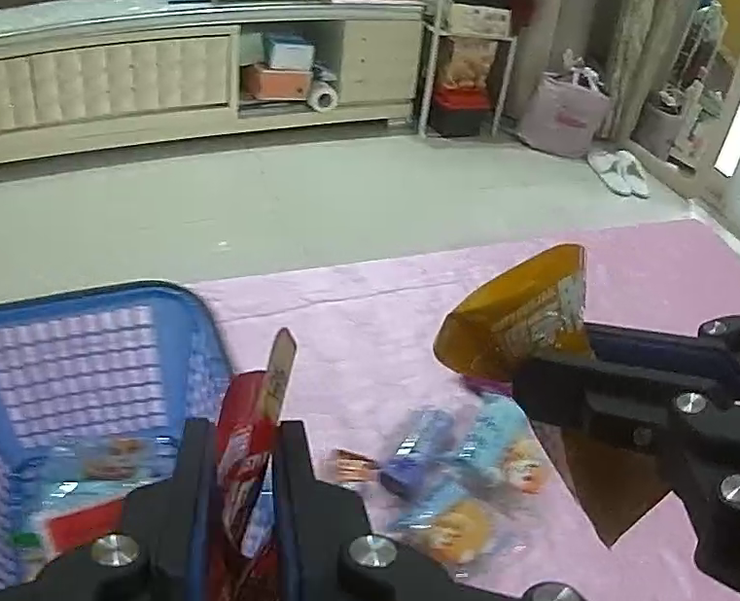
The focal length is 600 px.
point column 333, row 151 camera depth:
67.0 in
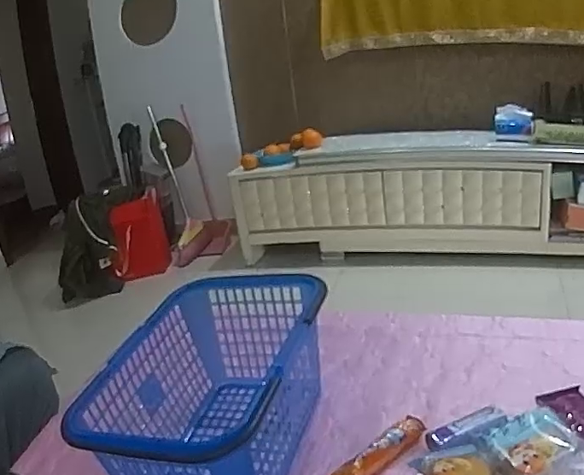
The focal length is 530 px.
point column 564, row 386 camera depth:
18.8 in
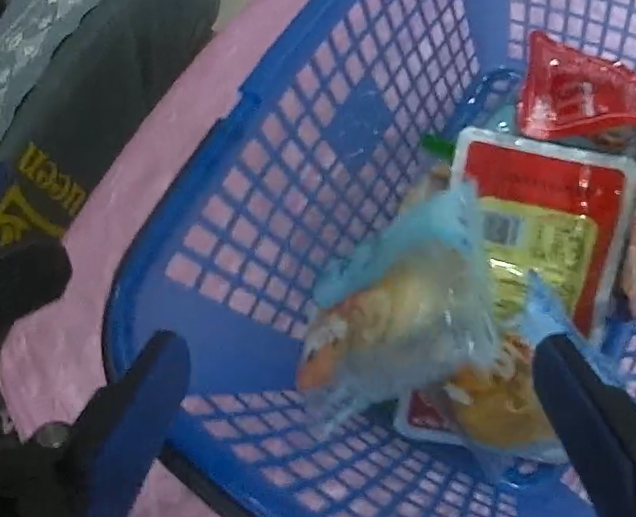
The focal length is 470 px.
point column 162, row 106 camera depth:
13.3 in
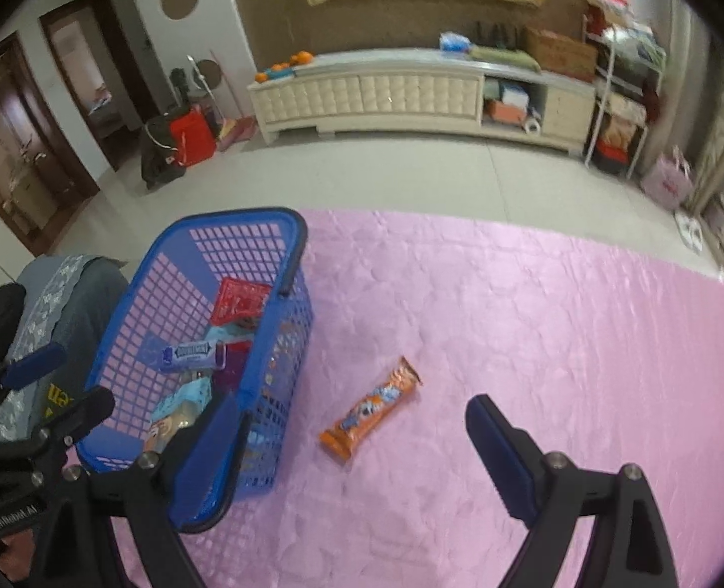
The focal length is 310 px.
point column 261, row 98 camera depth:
49.6 in
